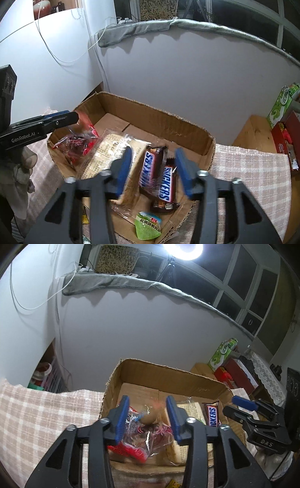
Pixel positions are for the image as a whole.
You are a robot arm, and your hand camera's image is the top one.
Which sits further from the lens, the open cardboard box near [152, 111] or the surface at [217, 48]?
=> the surface at [217, 48]
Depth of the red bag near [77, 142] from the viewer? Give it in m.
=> 0.173 metres
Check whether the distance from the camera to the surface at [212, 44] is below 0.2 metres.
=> no
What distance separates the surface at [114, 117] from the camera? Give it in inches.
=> 10.9 inches
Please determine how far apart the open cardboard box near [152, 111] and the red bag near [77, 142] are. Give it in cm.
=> 13.7 centimetres
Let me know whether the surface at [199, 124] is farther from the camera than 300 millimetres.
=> yes
